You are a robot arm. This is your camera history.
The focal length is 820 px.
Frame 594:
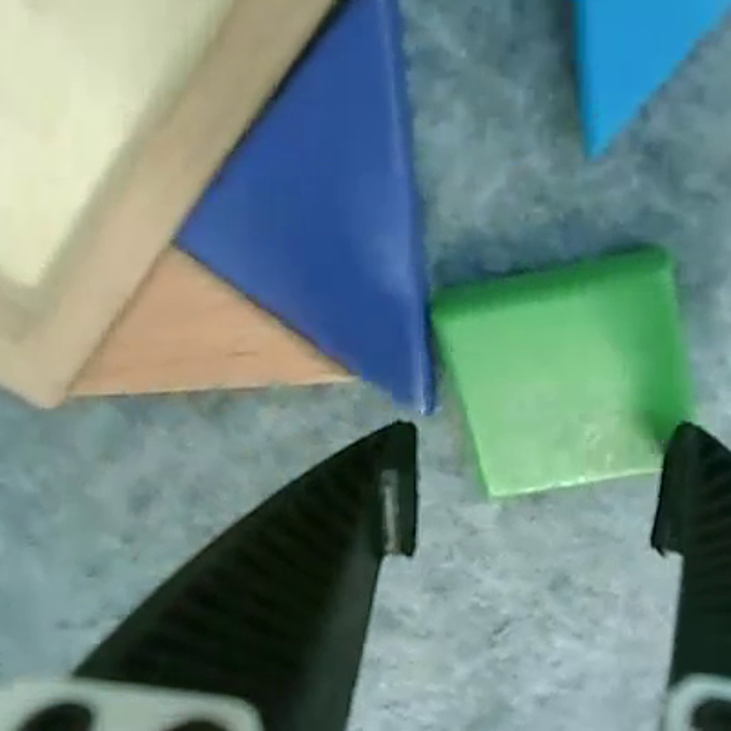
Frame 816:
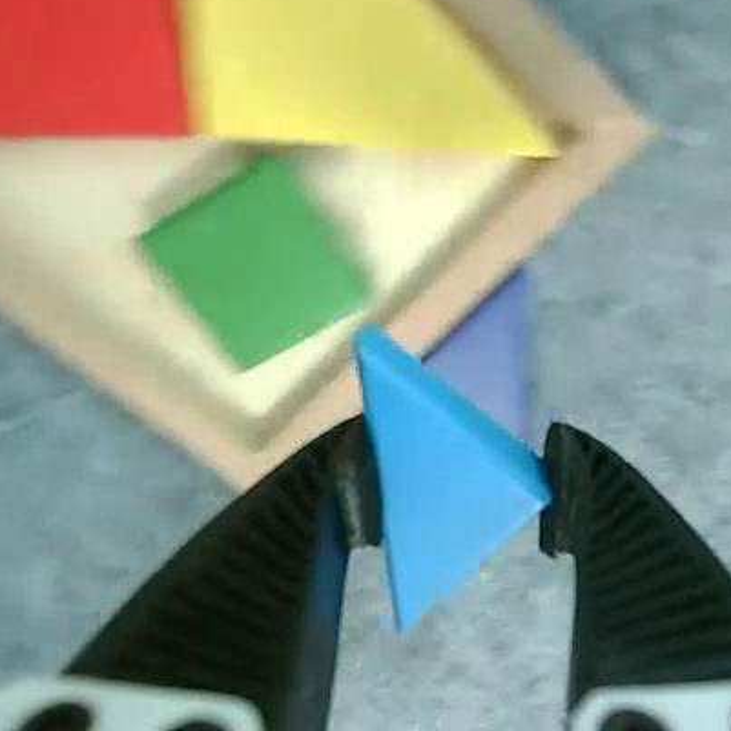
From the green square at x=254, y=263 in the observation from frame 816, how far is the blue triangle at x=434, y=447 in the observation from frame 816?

about 7.0cm

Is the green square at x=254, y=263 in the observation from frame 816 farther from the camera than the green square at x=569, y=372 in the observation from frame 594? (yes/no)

yes

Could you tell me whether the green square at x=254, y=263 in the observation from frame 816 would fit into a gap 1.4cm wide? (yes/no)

no

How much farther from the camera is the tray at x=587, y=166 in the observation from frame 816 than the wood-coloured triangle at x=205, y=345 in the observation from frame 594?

3.8cm

